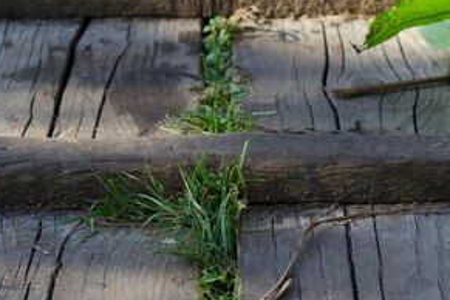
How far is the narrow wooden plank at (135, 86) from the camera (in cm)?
313.4
